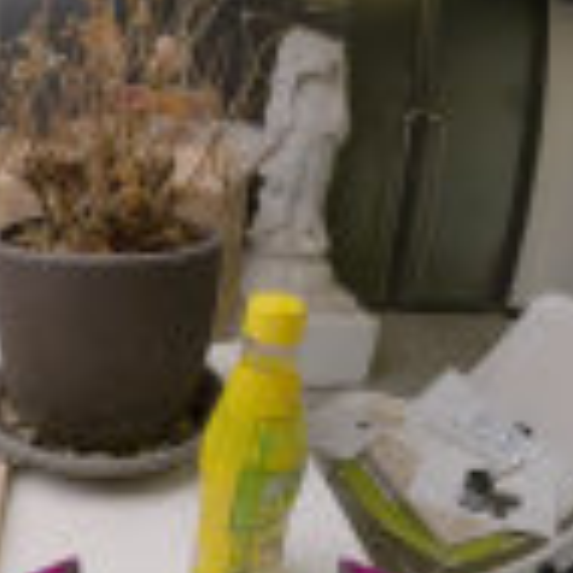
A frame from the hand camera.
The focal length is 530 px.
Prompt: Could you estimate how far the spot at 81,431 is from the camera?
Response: 438 mm

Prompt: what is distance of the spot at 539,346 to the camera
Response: 1140 mm

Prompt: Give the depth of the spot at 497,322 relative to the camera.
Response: 3706 mm

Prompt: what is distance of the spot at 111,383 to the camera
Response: 420 mm

